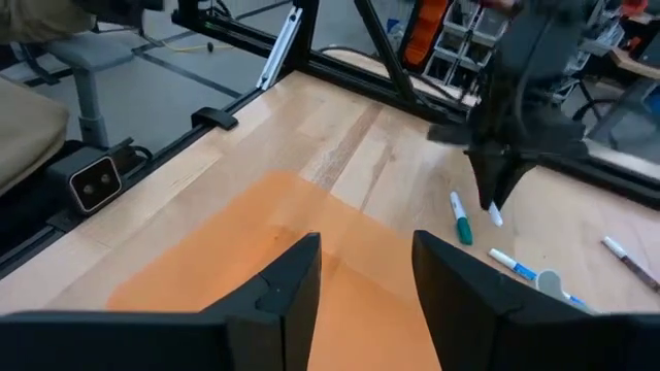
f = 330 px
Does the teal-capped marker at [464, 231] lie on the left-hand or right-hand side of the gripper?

Right.

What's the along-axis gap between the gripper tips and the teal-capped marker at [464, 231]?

Approx. 25.9 centimeters.

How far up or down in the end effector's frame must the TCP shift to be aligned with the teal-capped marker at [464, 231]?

Down by 13.4 centimeters.

